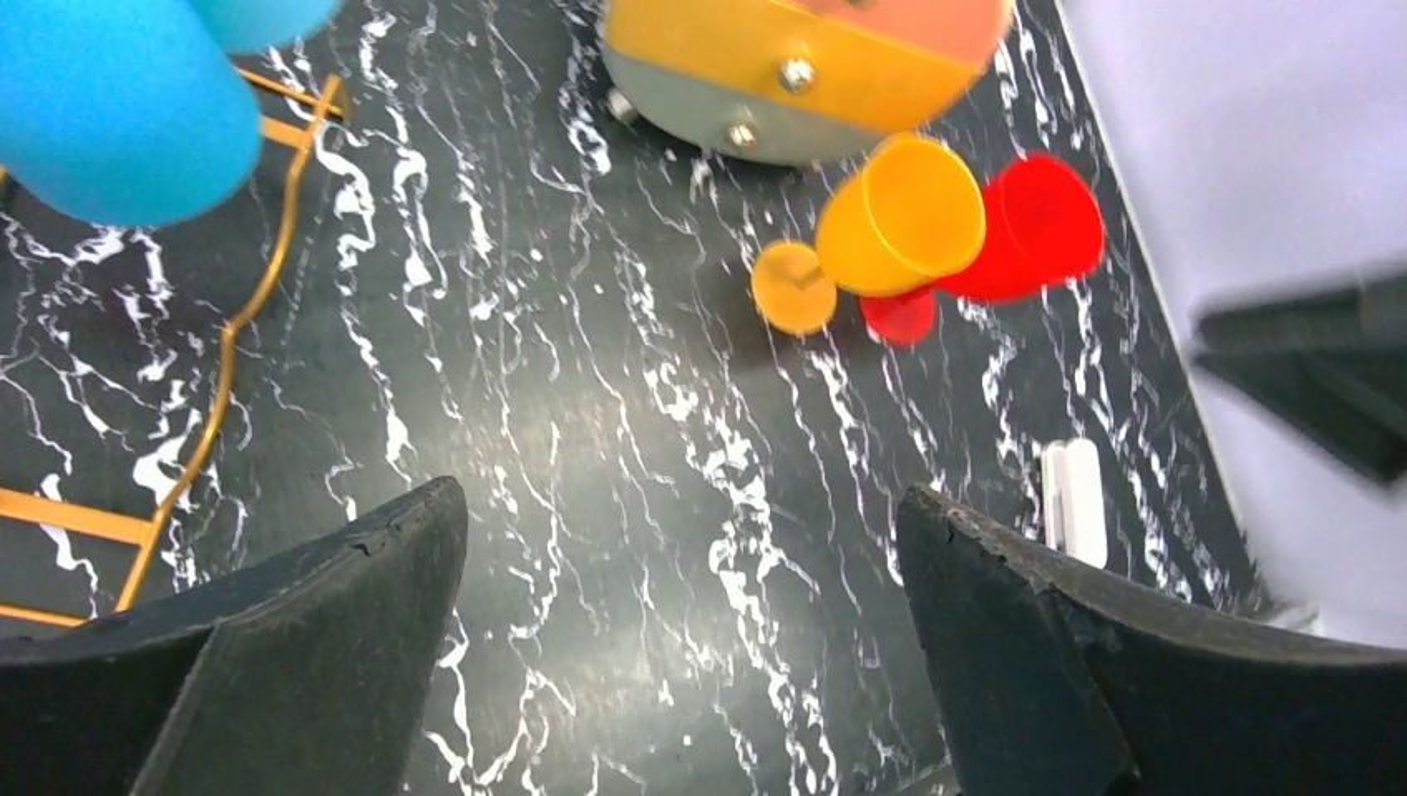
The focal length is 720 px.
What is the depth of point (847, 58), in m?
0.428
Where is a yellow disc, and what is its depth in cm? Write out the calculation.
Pixel: (793, 291)
Edge pixels: (766, 247), (817, 330)
Size in pixels = √((817 − 766)² + (330 − 247)²) = 97 px
Physical size ≈ 7.7 cm
Distance from the camera = focal length × physical size / size in pixels = 720 × 7.7 / 97 = 57.2 cm
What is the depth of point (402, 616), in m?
0.116
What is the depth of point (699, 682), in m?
0.491
